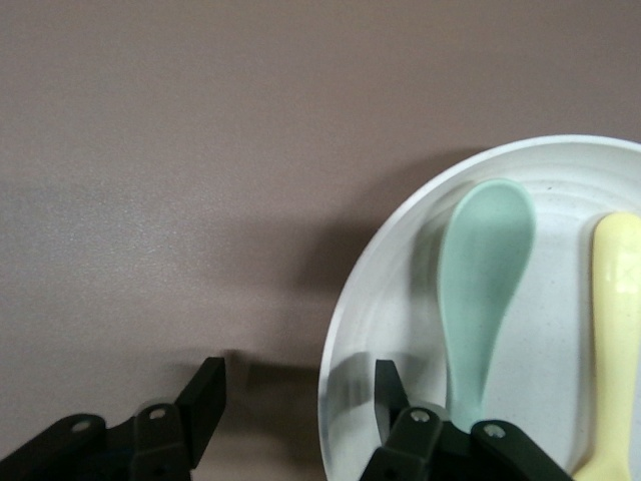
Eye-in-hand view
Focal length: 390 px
**In the real world, how long is the teal spoon, in cm? Round it.**
8 centimeters

